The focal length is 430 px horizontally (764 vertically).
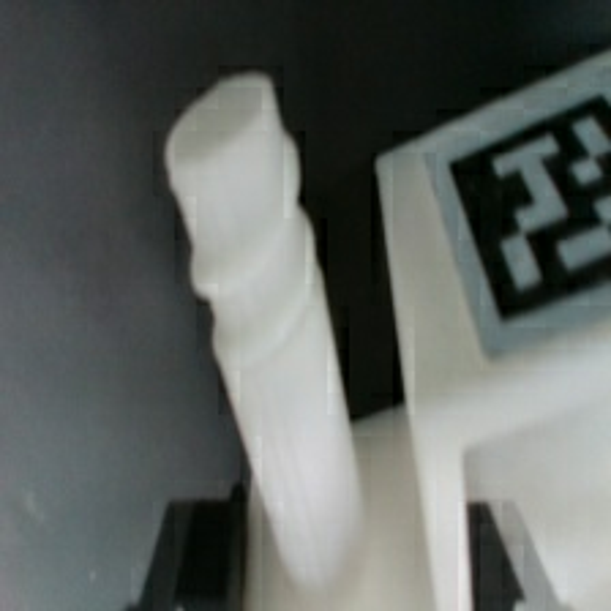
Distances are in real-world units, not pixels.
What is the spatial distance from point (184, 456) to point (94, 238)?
3.1 centimetres

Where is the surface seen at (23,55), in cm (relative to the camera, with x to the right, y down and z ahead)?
(-4.0, -1.9, 6.0)

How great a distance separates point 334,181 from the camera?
0.228 ft

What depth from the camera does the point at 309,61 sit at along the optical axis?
0.063 metres

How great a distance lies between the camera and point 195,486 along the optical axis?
9.2 centimetres

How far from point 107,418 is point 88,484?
0.013 m

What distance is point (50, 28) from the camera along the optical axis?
5.9cm

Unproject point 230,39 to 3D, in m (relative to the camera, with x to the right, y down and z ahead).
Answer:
(-0.011, -0.021, 0.061)

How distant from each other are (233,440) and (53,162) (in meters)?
0.042

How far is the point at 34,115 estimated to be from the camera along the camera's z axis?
0.208 ft

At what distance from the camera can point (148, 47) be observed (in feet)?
0.200

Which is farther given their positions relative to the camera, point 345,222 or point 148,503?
point 148,503

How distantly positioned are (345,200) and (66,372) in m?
0.055

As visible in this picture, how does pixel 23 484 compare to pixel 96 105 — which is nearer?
pixel 96 105

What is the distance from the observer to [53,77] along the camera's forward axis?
0.062 metres

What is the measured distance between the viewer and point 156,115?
6.4cm

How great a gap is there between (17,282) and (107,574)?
4.8 cm

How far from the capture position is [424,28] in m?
0.062

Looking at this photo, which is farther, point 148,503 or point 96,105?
point 148,503

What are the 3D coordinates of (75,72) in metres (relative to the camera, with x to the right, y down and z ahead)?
(-0.033, -0.018, 0.061)
